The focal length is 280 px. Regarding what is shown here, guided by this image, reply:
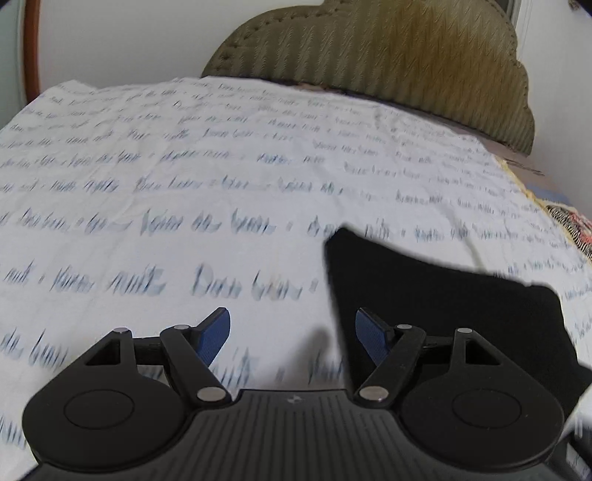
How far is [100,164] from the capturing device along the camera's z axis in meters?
0.270

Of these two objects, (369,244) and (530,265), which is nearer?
(369,244)

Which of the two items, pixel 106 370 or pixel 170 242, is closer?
pixel 106 370

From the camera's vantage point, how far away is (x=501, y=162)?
685mm

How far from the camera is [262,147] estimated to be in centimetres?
35.3

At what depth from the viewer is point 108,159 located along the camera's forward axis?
279mm

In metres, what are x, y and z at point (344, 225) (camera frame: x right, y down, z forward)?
(0.048, -0.020, 0.267)

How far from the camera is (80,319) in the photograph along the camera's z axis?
143mm

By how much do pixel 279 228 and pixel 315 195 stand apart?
6.9cm

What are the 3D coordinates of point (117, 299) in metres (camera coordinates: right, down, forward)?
(-0.123, 0.037, 0.164)

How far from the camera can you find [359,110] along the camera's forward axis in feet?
1.866

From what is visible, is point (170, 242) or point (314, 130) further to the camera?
point (314, 130)

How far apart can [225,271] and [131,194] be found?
14.0cm

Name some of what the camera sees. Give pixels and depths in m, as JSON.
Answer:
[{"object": "headboard", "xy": [389, 56], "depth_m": 0.849}, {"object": "sheet", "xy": [185, 192], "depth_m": 0.259}]

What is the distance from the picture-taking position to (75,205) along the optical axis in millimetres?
216

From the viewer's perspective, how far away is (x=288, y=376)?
0.517 ft

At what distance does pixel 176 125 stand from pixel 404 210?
1.121 feet

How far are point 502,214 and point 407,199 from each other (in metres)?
0.229
